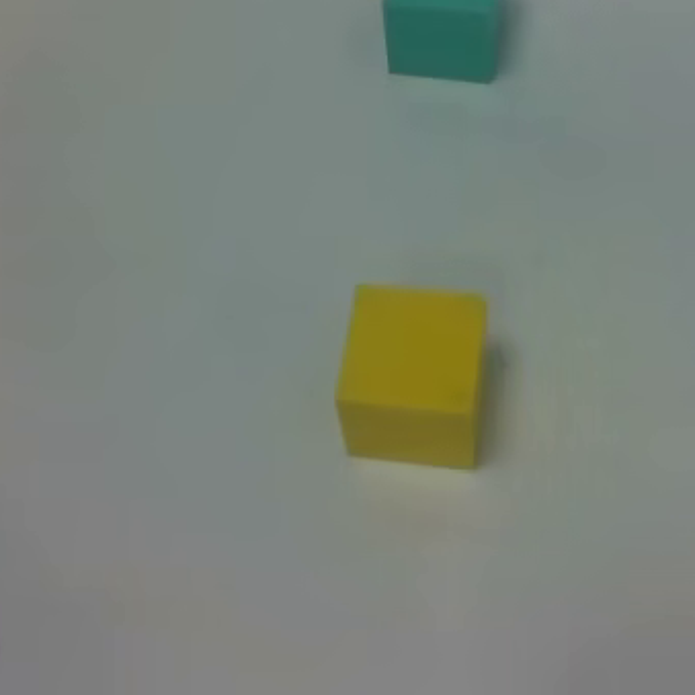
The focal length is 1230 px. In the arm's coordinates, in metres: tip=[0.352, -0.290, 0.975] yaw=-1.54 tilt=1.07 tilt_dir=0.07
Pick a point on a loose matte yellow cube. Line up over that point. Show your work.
Loose matte yellow cube: pixel (413, 372)
Where the gripper would land: below the picture
Error right in the picture ~ -0.002 m
Error up in the picture ~ 0.116 m
Picture right, in the arm's axes = (cos(yaw), sin(yaw)) = (cos(-1.54), sin(-1.54)) = (0.031, -1.000)
Picture up, in the arm's axes = (-sin(yaw), cos(yaw)) = (1.000, 0.031)
Move = error right * picture right + error up * picture up = -0.002 * (0.031, -1.000) + 0.116 * (1.000, 0.031) = (0.116, 0.006) m
Goal = tip + move = (0.352, -0.290) + (0.116, 0.006) = (0.468, -0.284) m
Length of the move = sqrt(0.116**2 + 0.006**2) = 0.116 m
Lined up before the move (within 0.02 m)? 0.116 >= 0.02, so no
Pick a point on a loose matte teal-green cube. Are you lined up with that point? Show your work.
Loose matte teal-green cube: pixel (443, 5)
Where the gripper would land: below the picture
Error right in the picture ~ 0.013 m
Error up in the picture ~ 0.255 m
Picture right, in the arm's axes = (cos(yaw), sin(yaw)) = (cos(-1.54), sin(-1.54)) = (0.031, -1.000)
Picture up, in the arm's axes = (-sin(yaw), cos(yaw)) = (1.000, 0.031)
Move = error right * picture right + error up * picture up = 0.013 * (0.031, -1.000) + 0.255 * (1.000, 0.031) = (0.255, -0.005) m
Goal = tip + move = (0.352, -0.290) + (0.255, -0.005) = (0.607, -0.295) m
Length of the move = sqrt(0.255**2 + (-0.005)**2) = 0.255 m
Lined up (within 0.02 m)? 0.255 >= 0.02, so no
